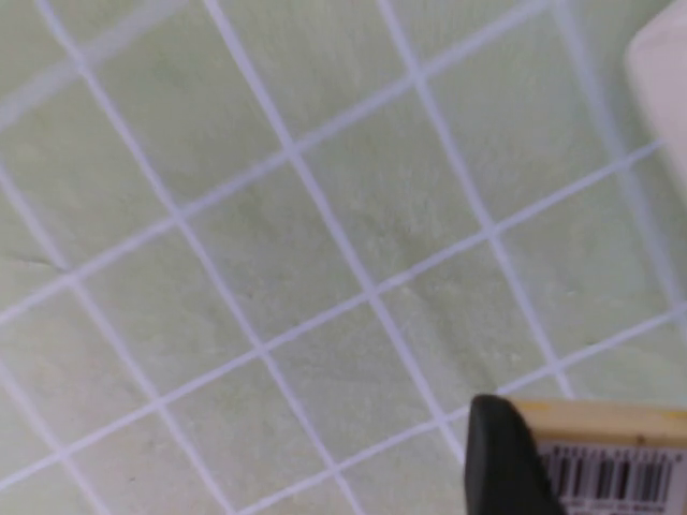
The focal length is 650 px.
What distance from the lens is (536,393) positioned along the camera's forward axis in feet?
0.698

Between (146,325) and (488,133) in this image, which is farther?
(146,325)

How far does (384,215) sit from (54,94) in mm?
103

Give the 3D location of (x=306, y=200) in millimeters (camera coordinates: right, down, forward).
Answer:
(-11, -22, 198)

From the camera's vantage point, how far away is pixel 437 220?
0.198 metres

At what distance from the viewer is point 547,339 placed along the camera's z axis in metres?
0.207

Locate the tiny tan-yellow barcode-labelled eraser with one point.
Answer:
[607,455]

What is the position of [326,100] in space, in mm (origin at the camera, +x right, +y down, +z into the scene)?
(-4, -50, 189)

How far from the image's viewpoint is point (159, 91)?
7.48 inches

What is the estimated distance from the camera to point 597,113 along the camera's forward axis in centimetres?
18.6

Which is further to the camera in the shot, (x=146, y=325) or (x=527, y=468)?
(x=146, y=325)

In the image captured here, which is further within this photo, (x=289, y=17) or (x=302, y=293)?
(x=302, y=293)

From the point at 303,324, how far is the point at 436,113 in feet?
0.253

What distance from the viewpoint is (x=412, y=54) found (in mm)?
184

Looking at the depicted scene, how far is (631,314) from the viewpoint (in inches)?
8.03

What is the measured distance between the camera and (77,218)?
20.2cm

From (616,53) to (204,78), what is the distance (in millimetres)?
116
